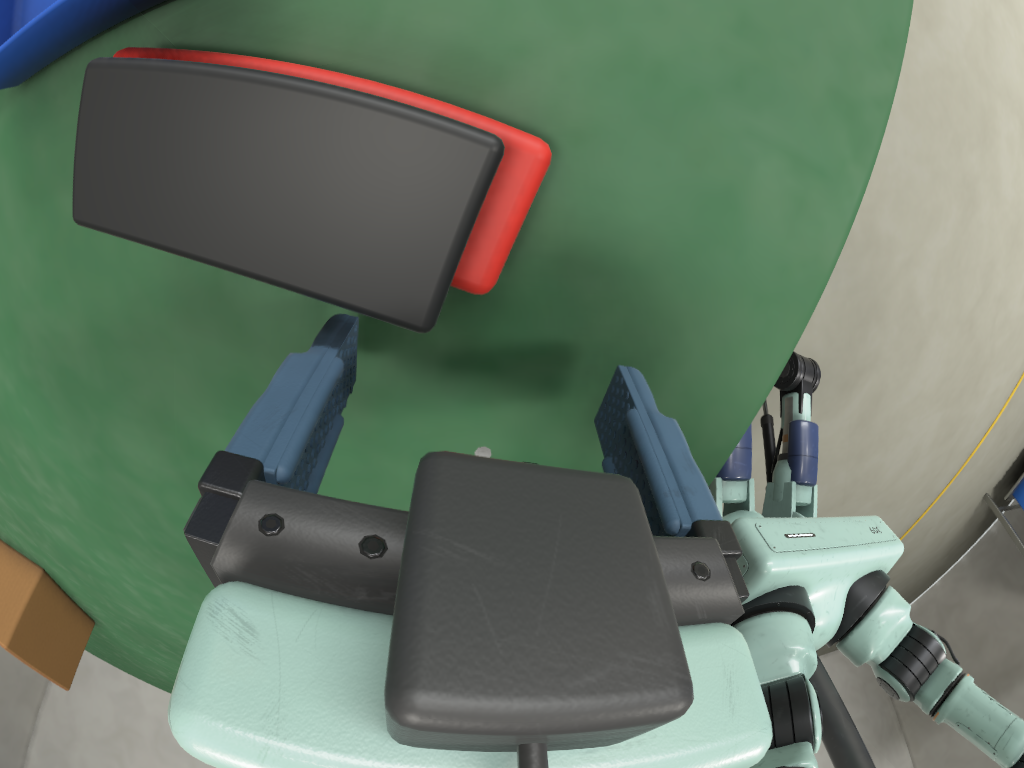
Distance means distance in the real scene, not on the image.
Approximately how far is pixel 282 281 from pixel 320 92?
0.170 feet

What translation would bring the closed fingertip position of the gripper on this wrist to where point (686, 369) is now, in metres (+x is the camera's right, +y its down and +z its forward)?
(0.090, -0.002, 0.027)

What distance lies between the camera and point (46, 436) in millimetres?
199

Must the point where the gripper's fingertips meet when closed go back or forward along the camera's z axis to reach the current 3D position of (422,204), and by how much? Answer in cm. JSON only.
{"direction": "back", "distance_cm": 6.1}

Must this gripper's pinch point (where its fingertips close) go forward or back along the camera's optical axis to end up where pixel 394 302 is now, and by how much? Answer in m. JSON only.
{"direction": "back", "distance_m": 0.047}

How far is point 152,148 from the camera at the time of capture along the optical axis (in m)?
0.077

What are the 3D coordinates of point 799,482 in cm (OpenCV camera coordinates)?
(52.2, 17.9, 64.7)

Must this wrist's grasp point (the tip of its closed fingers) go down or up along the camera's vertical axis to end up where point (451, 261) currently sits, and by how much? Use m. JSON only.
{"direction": "up", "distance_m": 0.027}

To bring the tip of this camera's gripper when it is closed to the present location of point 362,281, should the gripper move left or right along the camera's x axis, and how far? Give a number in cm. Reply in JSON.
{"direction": "left", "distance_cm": 2.9}

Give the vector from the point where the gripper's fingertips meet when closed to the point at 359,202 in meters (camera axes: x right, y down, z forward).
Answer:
(-0.027, -0.040, -0.063)

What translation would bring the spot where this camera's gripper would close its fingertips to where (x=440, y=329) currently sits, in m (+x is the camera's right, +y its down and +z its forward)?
(-0.019, -0.017, 0.012)

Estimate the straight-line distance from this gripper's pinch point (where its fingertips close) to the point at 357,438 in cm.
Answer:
8.5

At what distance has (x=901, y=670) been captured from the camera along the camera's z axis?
1.131ft

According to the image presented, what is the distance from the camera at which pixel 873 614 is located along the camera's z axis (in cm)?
42.1

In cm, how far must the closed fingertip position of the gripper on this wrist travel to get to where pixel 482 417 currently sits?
4.3

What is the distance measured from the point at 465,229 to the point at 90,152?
126 millimetres

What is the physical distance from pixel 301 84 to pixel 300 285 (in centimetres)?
5.4

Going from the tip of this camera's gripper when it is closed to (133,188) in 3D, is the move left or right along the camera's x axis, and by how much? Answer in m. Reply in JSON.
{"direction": "left", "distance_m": 0.102}

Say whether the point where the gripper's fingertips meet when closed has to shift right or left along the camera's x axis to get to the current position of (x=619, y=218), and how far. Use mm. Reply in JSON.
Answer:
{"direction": "right", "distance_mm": 49}

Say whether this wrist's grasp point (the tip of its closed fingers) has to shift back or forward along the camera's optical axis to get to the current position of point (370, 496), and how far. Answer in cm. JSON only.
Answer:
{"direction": "forward", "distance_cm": 6.8}
